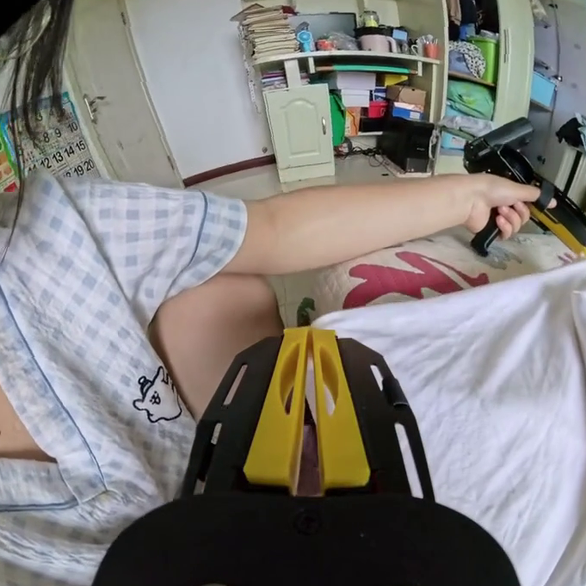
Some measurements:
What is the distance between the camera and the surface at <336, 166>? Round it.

210 cm

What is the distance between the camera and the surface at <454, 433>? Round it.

14 cm

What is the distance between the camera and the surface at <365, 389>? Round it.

8 cm

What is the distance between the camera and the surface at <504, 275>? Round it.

24 cm

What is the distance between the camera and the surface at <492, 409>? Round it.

14 cm

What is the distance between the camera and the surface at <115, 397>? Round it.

18 cm

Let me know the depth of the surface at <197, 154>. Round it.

221 cm

